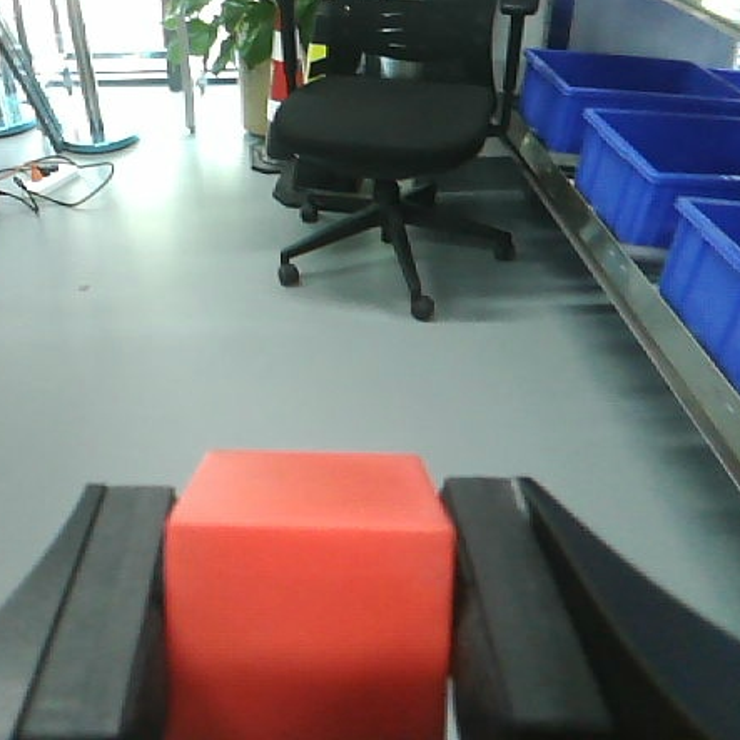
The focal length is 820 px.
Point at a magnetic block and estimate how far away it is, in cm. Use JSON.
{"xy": [311, 560], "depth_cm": 9.0}
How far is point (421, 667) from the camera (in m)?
0.092
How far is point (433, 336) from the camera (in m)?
1.959
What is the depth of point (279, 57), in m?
2.720
